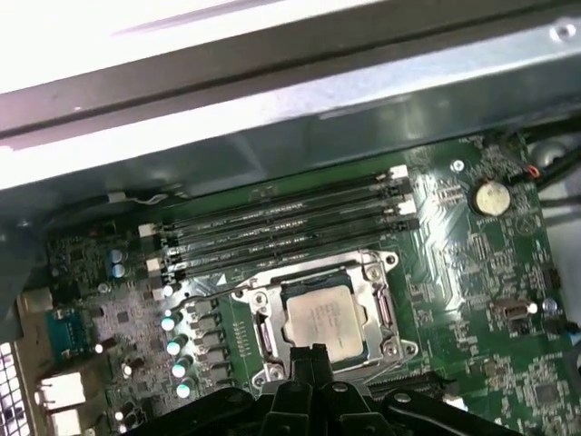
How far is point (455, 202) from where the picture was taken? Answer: approx. 21.7 cm
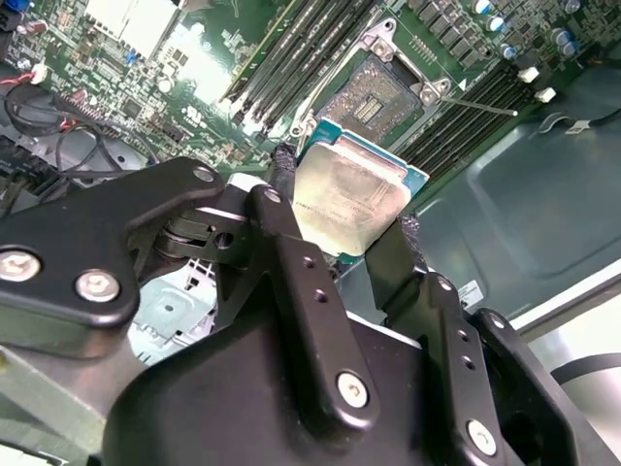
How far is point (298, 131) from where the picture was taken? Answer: approx. 28.7 cm
